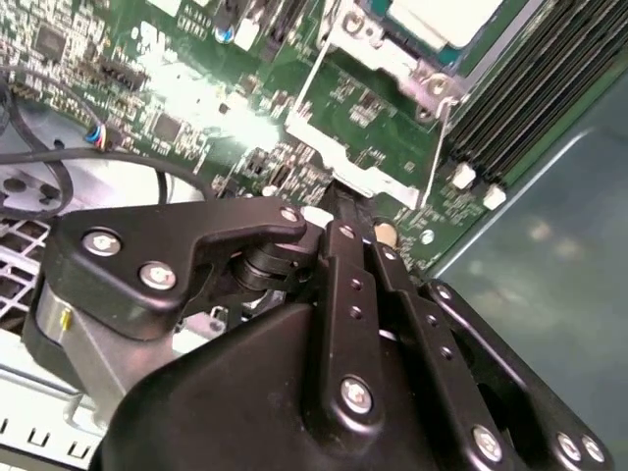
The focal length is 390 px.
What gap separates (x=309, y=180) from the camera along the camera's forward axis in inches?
7.96

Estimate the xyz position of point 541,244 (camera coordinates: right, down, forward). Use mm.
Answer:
(101, 5, 170)

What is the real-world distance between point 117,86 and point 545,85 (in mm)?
196

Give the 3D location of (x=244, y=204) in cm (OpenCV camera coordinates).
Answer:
(-1.9, -0.8, 10.8)

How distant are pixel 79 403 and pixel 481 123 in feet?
0.734

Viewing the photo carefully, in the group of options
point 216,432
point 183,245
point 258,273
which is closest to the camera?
point 216,432

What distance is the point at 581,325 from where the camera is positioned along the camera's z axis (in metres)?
0.233

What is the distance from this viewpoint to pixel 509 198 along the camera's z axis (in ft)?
0.654

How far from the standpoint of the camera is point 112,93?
0.593 feet

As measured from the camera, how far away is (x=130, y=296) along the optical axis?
0.213ft

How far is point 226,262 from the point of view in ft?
0.330

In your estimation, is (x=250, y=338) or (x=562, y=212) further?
(x=562, y=212)

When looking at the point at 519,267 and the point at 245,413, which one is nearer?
the point at 245,413

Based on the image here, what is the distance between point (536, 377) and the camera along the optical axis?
0.319 feet

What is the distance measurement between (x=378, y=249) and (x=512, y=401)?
5.6 centimetres

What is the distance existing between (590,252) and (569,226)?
0.78 inches

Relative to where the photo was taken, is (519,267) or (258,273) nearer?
(258,273)

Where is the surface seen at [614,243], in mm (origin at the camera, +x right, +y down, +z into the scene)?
(127, 4, 162)

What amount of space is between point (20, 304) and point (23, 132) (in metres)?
0.082

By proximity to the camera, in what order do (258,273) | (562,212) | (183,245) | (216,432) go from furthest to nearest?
1. (562,212)
2. (258,273)
3. (183,245)
4. (216,432)

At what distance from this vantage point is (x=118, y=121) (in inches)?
7.38

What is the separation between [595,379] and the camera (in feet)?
0.850

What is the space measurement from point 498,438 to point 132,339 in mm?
67
